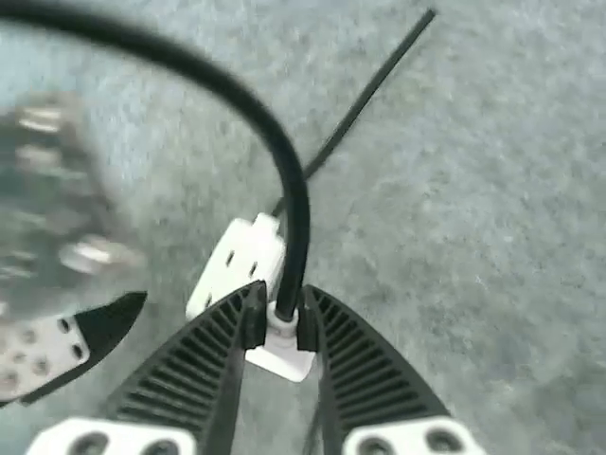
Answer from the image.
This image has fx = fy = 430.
Pixel x=509, y=370 is less than 10 cm from camera, true? Answer yes or no. Answer: no
Is pixel x=365, y=391 located more distant from the camera compared to the outlet block near x=232, y=259? Answer yes or no. Answer: no
From the camera, how far is pixel x=467, y=139? Answer in centimetres. Answer: 22.1
What's the distance from my viewpoint to pixel x=138, y=390? Answer in centimetres. Answer: 8.5
the depth at pixel x=184, y=303? Answer in centimetres. Answer: 22.4
